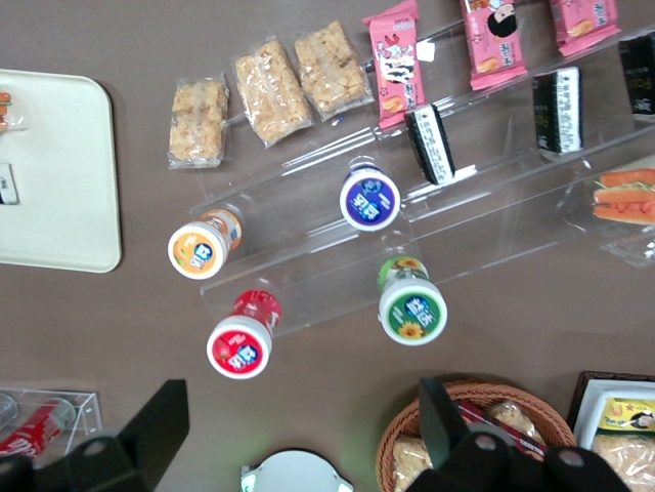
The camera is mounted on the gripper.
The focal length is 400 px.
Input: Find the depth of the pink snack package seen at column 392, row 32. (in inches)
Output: 16.2in
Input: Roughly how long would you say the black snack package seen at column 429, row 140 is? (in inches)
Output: 2.9in
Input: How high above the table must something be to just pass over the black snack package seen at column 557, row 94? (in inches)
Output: 5.7in
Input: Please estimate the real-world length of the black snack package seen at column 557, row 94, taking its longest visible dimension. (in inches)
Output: 2.8in
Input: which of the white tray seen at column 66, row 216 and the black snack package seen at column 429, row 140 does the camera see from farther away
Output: the white tray
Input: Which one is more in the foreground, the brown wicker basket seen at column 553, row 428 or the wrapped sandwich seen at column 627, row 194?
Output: the wrapped sandwich
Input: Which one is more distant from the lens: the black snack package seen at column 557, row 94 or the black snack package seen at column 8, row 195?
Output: the black snack package seen at column 8, row 195
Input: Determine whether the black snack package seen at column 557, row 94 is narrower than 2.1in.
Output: yes
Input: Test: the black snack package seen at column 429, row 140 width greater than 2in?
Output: no
